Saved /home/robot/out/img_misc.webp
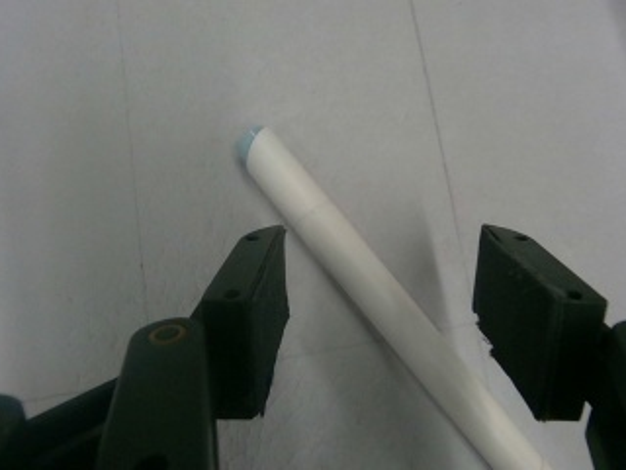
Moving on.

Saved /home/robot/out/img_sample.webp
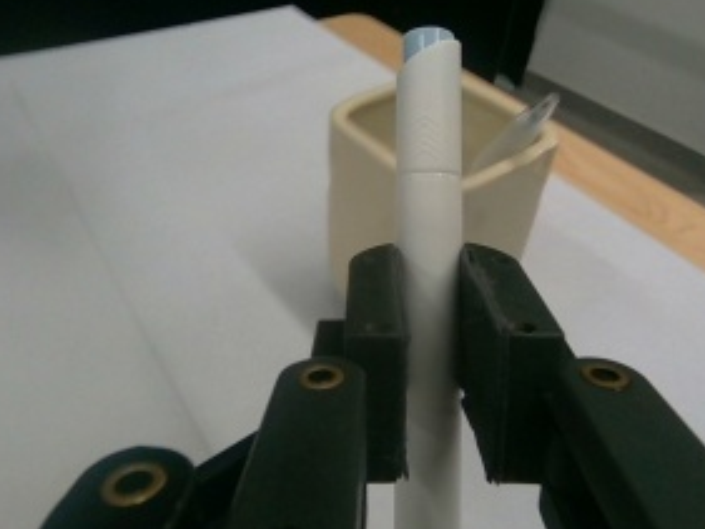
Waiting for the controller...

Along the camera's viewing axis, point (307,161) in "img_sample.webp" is 39.9cm out.
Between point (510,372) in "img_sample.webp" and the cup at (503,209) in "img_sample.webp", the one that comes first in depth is point (510,372) in "img_sample.webp".
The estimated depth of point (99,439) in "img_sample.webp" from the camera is 23.9cm.
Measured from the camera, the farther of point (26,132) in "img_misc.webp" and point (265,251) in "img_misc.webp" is point (26,132) in "img_misc.webp".
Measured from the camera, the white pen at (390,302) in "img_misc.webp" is 11.3cm away.
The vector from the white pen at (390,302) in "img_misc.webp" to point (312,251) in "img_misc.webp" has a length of 2.7cm.
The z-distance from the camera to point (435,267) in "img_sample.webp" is 9.1cm.
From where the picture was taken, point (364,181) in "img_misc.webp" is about 12.9cm away.
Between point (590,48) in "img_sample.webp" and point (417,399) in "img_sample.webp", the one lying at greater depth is point (590,48) in "img_sample.webp".
